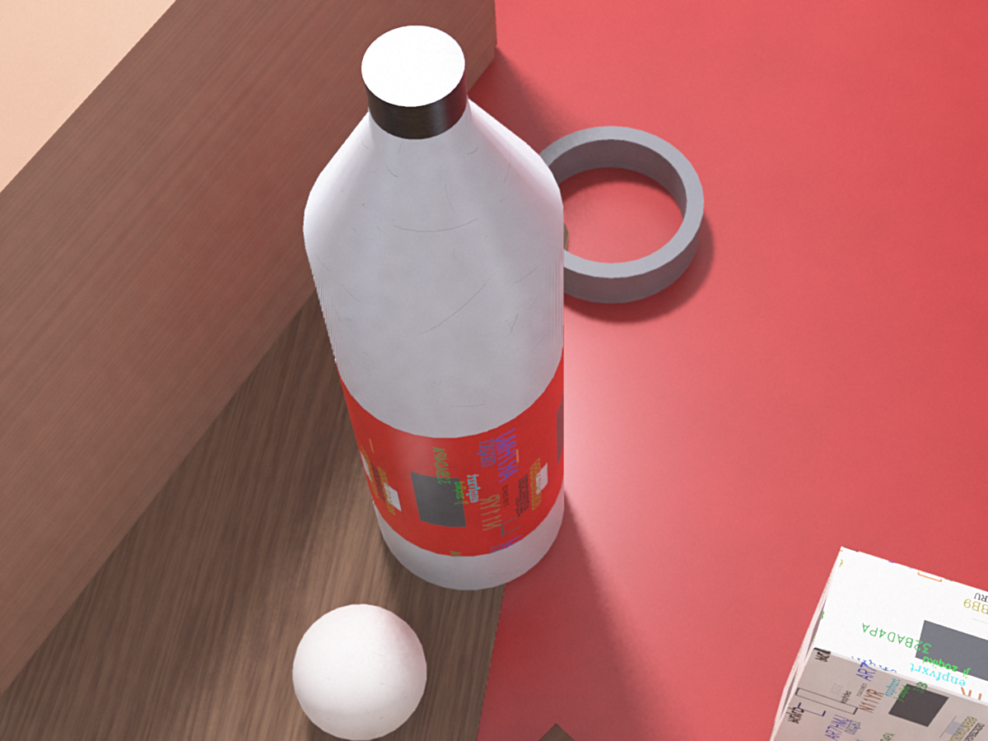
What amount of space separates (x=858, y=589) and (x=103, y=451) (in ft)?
1.076

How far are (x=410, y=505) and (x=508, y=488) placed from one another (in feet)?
0.139

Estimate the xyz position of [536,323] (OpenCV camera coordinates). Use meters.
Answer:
(0.014, -0.016, 0.526)

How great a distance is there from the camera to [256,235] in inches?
27.59

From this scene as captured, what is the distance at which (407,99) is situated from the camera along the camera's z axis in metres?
0.445

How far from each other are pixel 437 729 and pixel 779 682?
151 millimetres

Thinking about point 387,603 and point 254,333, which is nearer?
point 387,603

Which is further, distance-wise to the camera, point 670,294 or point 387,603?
point 670,294

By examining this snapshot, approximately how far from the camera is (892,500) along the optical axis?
2.352ft

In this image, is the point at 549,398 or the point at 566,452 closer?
the point at 549,398

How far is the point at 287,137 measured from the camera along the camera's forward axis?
0.685m

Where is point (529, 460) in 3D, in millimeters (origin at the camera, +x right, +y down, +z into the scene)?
(14, 36, 609)

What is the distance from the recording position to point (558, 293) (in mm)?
537

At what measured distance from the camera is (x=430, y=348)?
0.509 meters

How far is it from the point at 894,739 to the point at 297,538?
0.289 metres

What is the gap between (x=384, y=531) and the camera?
696 millimetres

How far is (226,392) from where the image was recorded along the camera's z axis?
2.450ft
